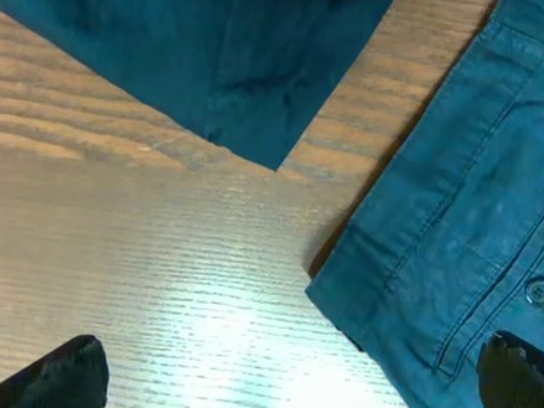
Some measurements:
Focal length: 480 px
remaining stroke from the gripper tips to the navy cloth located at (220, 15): 190 mm.
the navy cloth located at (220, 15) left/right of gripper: Left.
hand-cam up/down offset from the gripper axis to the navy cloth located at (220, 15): Up by 45 mm.
